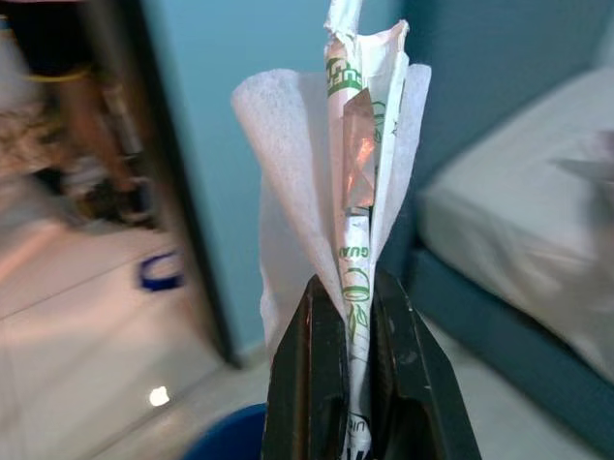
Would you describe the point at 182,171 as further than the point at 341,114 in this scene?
Yes

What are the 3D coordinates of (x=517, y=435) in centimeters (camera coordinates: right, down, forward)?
(43.5, 42.4, 80.9)

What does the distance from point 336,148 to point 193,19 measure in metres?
0.453

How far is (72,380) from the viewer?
35.21 inches

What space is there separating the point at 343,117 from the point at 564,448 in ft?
3.259

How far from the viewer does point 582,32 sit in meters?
0.942

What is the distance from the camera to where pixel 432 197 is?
0.805 meters

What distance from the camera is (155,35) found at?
44.3 cm

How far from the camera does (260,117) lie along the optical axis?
0.313 ft

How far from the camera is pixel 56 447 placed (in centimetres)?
80.1

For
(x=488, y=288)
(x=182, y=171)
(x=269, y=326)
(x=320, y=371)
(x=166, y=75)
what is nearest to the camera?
(x=320, y=371)

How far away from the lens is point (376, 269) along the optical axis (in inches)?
3.33

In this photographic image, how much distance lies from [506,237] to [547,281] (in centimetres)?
9.5

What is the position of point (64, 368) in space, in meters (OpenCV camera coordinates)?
(-0.563, 0.321, 0.913)

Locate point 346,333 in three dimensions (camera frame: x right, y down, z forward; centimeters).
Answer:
(0.8, 2.0, 7.6)

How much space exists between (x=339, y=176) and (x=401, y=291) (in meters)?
0.027

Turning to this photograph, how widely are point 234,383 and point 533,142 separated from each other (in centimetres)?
84.3

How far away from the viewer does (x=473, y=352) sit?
90.7 cm

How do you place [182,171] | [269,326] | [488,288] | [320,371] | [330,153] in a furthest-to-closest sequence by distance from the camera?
[488,288] → [182,171] → [269,326] → [330,153] → [320,371]

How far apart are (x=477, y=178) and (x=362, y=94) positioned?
77.3 centimetres

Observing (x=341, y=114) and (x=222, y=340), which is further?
(x=222, y=340)

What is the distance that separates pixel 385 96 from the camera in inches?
3.44

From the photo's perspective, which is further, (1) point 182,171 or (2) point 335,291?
(1) point 182,171
